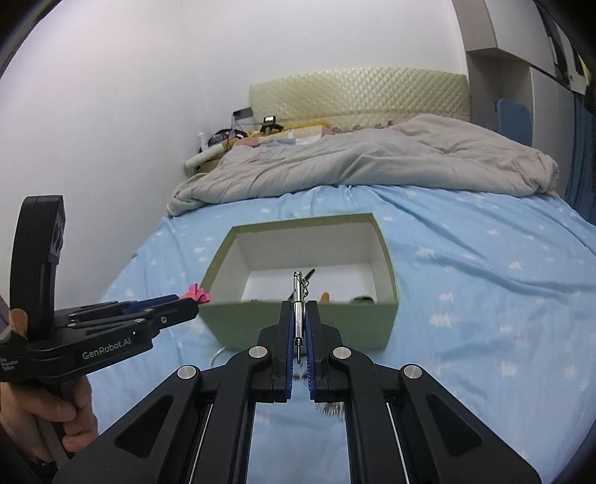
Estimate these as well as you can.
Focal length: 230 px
Query: Work out how far pixel 171,214 is from the camera's viewpoint.
Result: 0.772 m
Query: Work out how far pixel 99,284 is from the camera's viewpoint.
Result: 0.787 m
Query: Work out how far pixel 219,150 is from the camera's viewpoint.
Result: 1.456 m
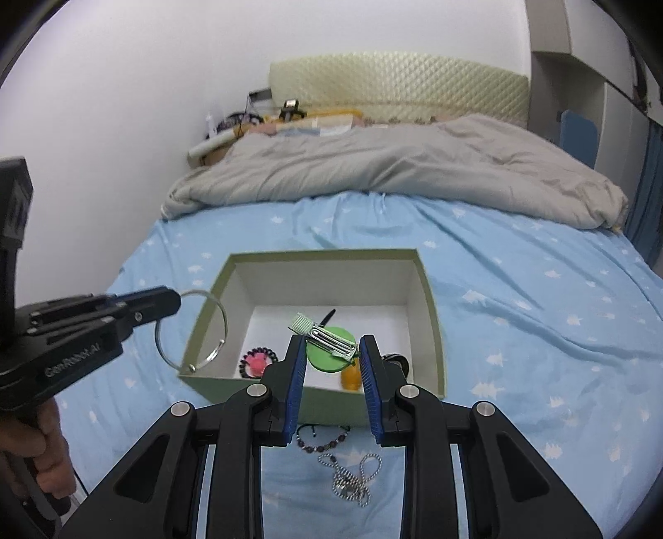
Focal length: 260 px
Query: Work out how far pixel 324,223 is from the camera's viewpoint.
Result: 0.525 m
Query: Work out how far pixel 318,196 is from the camera's viewpoint.
Result: 0.633 m
Query: Work out how far pixel 282,433 is from the camera's viewpoint.
Result: 0.064 m
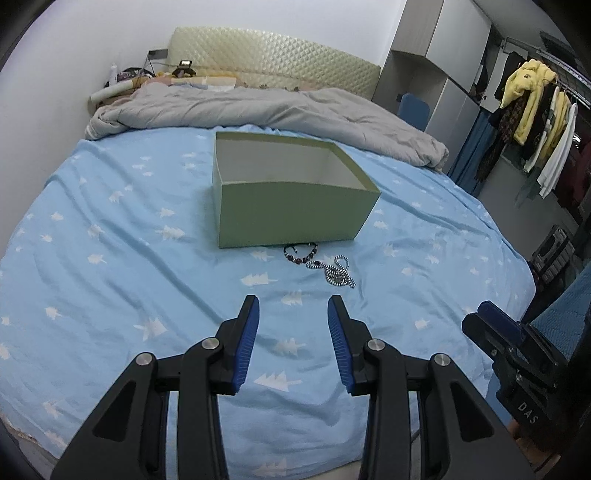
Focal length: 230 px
Query: Work out how far pixel 436,249 is from the camera's viewpoint.
Result: 0.446 m
Query: Work out how far pixel 245,185 is from the camera's viewpoint.
Result: 0.249 m
Query: Work out how far pixel 207,207 is from the camera's viewpoint.
Result: 0.363 m
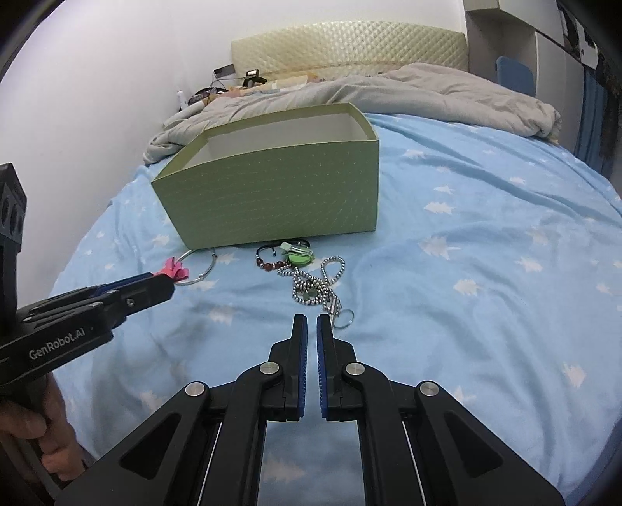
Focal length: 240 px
Query: Work out how far pixel 155,302 is from the camera's viewpoint.
Result: 0.130 m
Query: Work out how far pixel 173,207 is from the camera's viewpoint.
Result: 0.233 m
Query: Work out how far pixel 227,195 is from the camera's viewpoint.
Result: 0.226 m
